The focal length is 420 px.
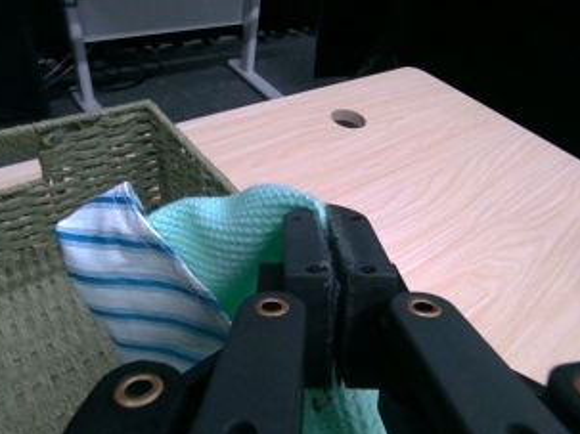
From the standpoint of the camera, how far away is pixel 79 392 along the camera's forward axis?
269mm

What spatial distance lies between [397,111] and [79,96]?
1489 mm

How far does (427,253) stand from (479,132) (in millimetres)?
286

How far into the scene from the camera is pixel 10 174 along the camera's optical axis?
0.409m

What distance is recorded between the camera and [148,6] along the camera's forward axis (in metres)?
1.595

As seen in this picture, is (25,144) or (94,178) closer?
(25,144)

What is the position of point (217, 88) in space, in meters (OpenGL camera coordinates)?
(-0.340, 0.598, -1.929)

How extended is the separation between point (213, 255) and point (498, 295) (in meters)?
0.343

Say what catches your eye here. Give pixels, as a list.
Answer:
- blue-and-white striped cloth (134, 276)

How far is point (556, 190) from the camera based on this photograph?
53.3 cm

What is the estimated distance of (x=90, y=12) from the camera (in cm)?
147.4

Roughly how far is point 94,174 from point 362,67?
1.637 m

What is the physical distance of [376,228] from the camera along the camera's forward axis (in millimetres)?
430

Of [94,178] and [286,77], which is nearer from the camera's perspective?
[94,178]

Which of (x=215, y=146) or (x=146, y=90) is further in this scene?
(x=146, y=90)

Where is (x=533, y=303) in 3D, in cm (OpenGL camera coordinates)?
(22.8, -8.1, -39.1)

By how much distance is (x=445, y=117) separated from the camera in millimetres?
623

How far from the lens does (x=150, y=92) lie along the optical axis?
181.5 cm
